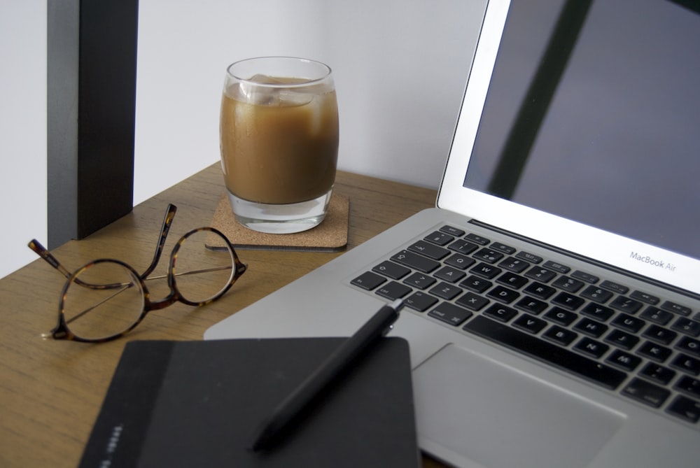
The distance separating the tortoiseshell eyeglass frame at x=148, y=302 and the eyeglasses at x=127, y=290 is roughly 3.7 cm.
The camera depth at the cork coaster at x=288, y=242 is 67.2 cm.
The distance from the camera to the tortoiseshell eyeglass frame at x=148, y=302 is 58.3 cm.
